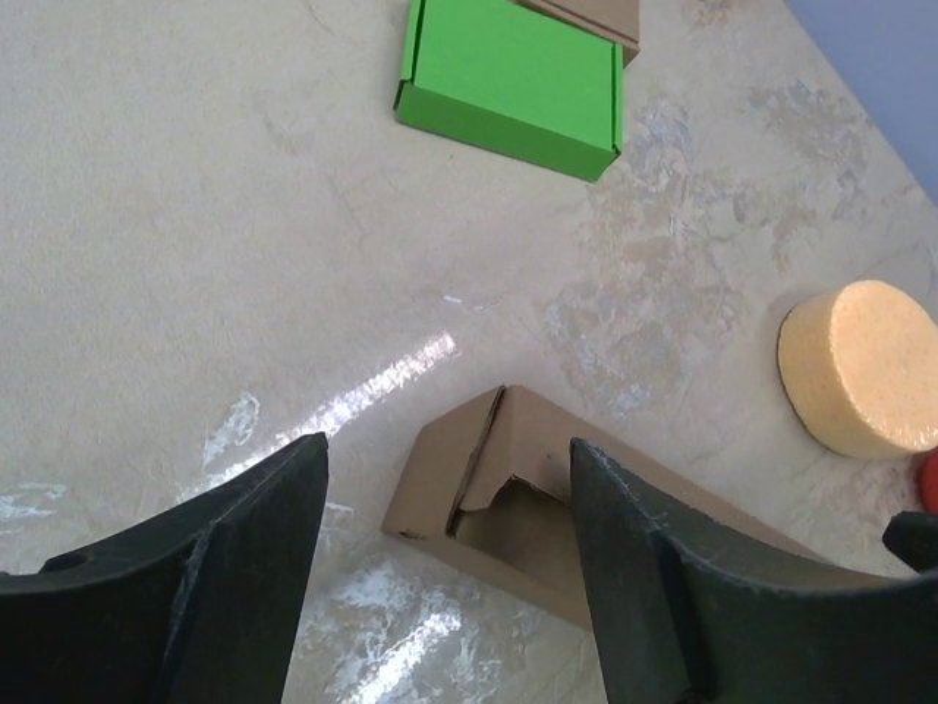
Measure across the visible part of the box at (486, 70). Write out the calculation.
Physical size: about 12.8 cm
Edges: (406, 46), (622, 113)
Size in the image = sqrt((622 - 406)^2 + (113 - 46)^2) = 226 px
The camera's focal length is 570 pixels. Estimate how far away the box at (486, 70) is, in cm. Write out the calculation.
Distance from the camera = focal length * physical size / size in the image = 570 * 12.8 / 226 = 32.3 cm
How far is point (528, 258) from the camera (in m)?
0.311
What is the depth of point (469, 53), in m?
0.303
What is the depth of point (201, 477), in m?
0.226
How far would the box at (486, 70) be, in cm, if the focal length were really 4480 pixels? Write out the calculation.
Distance from the camera = focal length * physical size / size in the image = 4480 * 12.8 / 226 = 253.7 cm
